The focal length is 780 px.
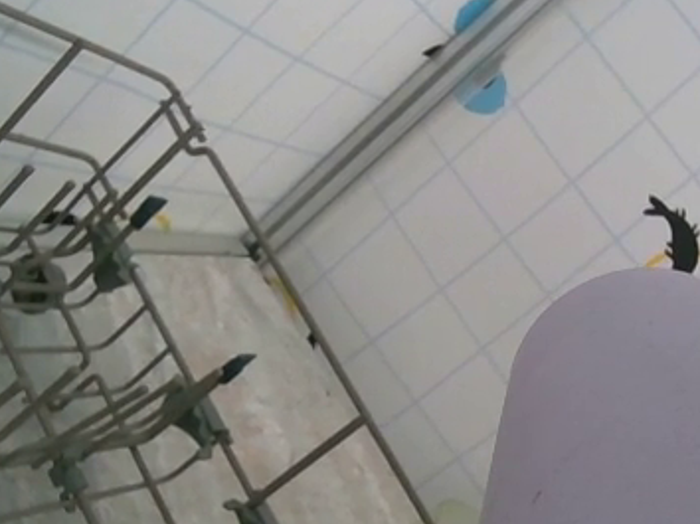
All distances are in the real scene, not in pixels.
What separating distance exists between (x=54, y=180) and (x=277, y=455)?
0.251 metres

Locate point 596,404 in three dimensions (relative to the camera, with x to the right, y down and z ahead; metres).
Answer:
(0.033, 0.019, 0.099)

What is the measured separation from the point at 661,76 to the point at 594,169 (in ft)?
0.325

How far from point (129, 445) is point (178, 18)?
26.5 centimetres

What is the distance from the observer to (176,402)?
420 mm

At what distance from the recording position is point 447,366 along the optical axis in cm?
75.7

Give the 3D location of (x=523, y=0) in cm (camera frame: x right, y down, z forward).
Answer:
(15.7, -23.4, 70.4)

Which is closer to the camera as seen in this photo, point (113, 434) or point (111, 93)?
point (113, 434)

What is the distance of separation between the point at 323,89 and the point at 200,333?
0.230 metres

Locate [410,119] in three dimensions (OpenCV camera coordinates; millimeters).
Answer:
(59, -135, 753)

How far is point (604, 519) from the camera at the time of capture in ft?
0.229

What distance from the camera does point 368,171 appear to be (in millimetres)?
789

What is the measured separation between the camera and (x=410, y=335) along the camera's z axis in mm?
776

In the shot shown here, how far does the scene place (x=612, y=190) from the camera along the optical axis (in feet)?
2.266

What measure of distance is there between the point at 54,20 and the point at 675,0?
1.644 ft

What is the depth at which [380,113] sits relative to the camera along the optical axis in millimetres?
760

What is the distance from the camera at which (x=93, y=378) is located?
1.468 feet

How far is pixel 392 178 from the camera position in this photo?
0.787 m

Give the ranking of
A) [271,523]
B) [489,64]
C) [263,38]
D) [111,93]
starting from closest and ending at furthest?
[271,523]
[111,93]
[263,38]
[489,64]

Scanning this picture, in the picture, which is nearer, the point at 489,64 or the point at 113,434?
the point at 113,434

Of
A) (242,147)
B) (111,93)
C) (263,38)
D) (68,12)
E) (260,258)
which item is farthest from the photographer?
(260,258)

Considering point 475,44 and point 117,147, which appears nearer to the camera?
point 117,147

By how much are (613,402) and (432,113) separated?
686 millimetres
